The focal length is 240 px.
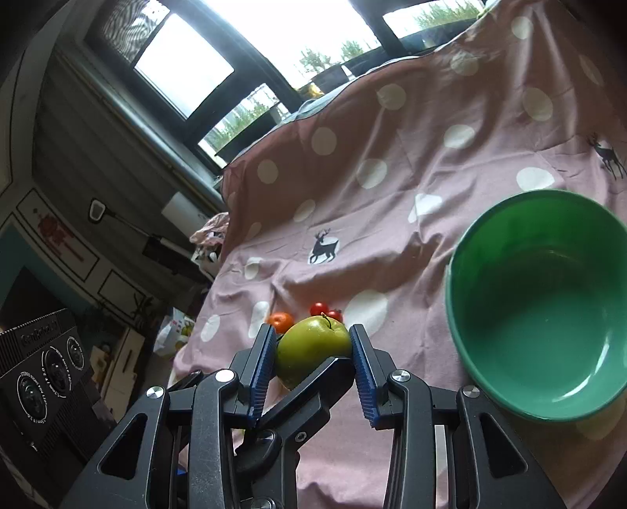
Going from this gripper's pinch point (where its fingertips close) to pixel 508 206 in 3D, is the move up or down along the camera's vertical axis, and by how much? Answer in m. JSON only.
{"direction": "up", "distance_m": 0.096}

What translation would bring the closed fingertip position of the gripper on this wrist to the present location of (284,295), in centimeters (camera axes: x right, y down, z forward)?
(-4.7, 0.8, 25.9)

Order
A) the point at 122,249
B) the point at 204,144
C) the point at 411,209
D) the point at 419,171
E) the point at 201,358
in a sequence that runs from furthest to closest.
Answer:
1. the point at 122,249
2. the point at 204,144
3. the point at 201,358
4. the point at 419,171
5. the point at 411,209

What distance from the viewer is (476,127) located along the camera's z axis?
0.316 metres

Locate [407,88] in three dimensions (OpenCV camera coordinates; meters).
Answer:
(0.205, -0.391, 0.386)

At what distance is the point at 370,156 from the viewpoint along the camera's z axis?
0.455 metres

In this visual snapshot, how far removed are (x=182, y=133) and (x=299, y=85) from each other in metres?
0.731

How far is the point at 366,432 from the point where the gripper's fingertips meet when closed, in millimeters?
156

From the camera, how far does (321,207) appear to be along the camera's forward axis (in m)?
0.533

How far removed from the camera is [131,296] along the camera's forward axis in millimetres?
1900

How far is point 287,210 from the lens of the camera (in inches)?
24.57

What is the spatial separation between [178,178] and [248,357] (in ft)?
4.376

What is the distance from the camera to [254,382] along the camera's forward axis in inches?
3.02

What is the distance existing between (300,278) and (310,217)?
0.672 ft

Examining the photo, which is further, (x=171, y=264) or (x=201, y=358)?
(x=171, y=264)

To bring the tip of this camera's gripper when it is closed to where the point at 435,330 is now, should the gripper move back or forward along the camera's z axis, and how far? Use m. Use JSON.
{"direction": "forward", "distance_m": 0.076}

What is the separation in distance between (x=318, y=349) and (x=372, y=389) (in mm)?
34

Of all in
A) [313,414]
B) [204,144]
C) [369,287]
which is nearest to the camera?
[313,414]

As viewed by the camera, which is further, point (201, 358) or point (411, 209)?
point (201, 358)

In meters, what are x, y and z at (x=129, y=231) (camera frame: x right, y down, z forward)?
(-1.487, -0.300, 1.534)

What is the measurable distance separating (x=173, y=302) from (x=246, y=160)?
1886 millimetres

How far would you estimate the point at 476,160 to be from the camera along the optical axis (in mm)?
313

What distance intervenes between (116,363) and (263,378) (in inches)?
86.38

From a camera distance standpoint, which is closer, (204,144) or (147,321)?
(204,144)

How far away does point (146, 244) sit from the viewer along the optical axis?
1.164m

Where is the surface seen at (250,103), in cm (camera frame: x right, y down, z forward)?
(-33.5, -88.1, 104.0)

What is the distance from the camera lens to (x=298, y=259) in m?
0.473
